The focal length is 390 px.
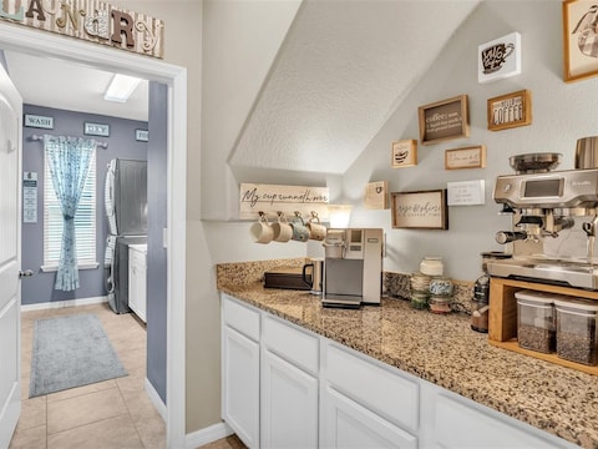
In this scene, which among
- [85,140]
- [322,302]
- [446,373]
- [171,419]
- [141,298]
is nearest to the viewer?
[446,373]

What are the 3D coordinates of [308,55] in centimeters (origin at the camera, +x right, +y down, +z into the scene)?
(4, -65, 150)

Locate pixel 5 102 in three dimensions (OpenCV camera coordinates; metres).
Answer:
(-1.55, -0.64, 2.08)

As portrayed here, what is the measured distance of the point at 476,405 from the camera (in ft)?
3.03

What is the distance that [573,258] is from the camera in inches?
45.3

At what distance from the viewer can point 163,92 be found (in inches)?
93.9

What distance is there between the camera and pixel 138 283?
13.9 feet

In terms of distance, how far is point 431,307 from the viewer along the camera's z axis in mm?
1575

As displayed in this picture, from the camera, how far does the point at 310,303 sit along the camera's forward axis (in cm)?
176

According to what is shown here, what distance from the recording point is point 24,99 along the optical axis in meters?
4.46

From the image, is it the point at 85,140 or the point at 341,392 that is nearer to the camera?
the point at 341,392

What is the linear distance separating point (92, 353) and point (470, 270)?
10.7 feet

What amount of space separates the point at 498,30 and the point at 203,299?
1851 mm

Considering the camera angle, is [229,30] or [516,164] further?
[229,30]

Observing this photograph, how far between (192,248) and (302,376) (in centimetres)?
93

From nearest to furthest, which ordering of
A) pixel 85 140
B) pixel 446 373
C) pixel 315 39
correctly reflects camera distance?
pixel 446 373
pixel 315 39
pixel 85 140

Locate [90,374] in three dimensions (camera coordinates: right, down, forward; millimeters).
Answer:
(-1606, 1158, 3015)

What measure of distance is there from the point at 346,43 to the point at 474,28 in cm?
53

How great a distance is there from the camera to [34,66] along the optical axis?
347 cm

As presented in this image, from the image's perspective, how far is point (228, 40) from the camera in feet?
6.00

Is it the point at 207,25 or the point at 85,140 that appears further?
the point at 85,140

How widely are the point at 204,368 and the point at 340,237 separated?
1.10 m

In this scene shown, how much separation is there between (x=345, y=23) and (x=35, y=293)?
5.14 metres
